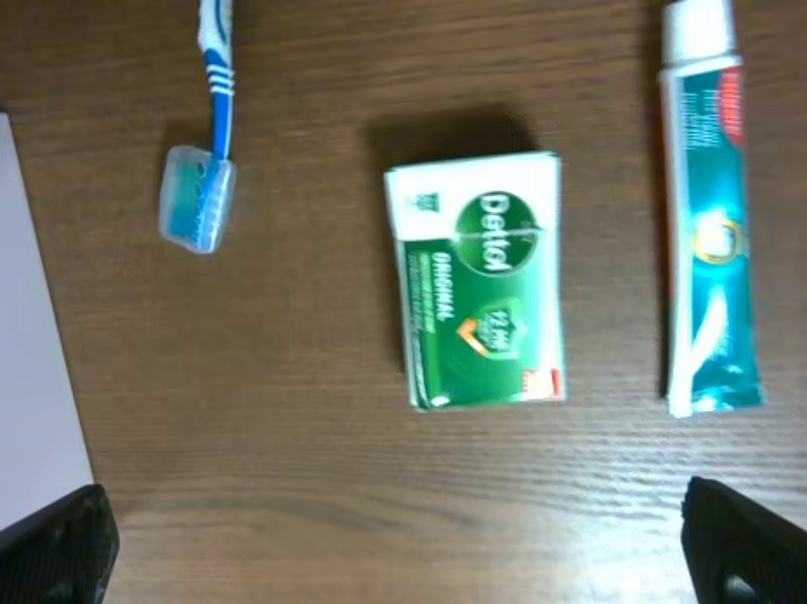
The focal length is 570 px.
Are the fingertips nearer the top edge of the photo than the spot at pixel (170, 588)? yes
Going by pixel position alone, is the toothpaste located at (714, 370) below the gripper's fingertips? no
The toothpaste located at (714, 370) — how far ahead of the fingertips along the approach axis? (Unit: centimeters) 10.8 centimeters
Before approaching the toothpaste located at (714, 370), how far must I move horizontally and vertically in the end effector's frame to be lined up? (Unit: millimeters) 122 millimeters to the right, 35 millimeters down
